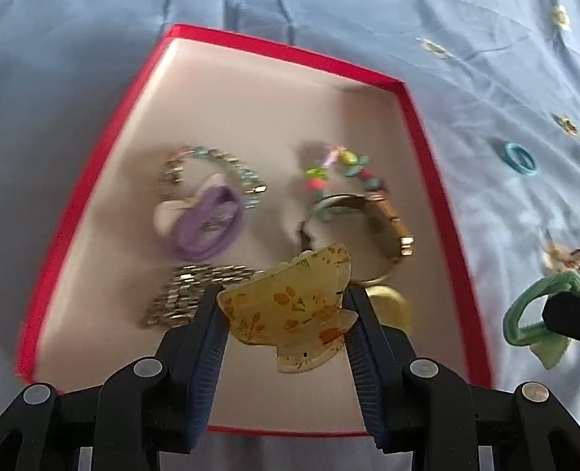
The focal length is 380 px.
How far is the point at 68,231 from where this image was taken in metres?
0.153

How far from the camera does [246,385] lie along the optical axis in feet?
0.529

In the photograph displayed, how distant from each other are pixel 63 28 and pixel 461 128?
412 millimetres

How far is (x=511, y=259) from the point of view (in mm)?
246

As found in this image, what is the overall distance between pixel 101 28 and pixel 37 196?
0.746 feet

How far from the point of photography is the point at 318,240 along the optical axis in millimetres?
217

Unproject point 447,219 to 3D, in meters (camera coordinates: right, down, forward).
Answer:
(0.099, -0.009, 0.226)

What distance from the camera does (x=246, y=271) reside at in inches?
7.61

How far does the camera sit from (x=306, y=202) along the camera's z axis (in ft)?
0.762

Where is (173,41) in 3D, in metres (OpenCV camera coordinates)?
(-0.096, -0.158, 0.274)

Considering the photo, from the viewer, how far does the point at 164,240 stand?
18.4 cm

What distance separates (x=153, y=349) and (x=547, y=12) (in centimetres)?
72.1

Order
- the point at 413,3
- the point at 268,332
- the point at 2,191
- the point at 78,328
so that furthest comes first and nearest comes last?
the point at 413,3, the point at 2,191, the point at 78,328, the point at 268,332

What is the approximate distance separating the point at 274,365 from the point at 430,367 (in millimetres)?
103

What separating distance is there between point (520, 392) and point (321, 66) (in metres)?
0.296

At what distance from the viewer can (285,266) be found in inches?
4.43

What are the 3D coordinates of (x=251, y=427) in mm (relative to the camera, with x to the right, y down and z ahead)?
(-16, 84, 151)

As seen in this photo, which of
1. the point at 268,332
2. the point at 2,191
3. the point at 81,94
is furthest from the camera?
the point at 81,94

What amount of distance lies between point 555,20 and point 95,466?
75.4 cm

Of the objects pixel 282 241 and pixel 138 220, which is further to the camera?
pixel 282 241

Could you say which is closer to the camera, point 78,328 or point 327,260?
point 327,260

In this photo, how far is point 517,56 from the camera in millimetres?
459

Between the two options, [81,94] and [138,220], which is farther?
[81,94]
